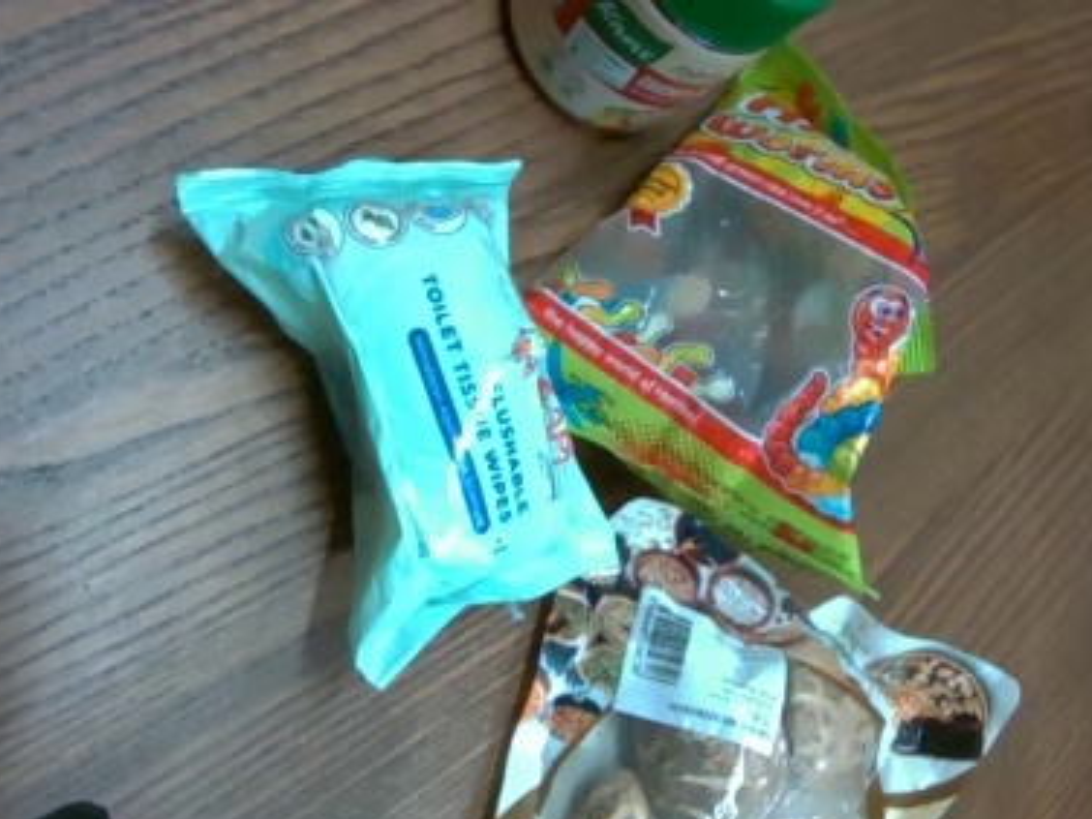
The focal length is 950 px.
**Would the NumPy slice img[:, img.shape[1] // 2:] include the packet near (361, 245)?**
no

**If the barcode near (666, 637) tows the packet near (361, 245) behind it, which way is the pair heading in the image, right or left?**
right

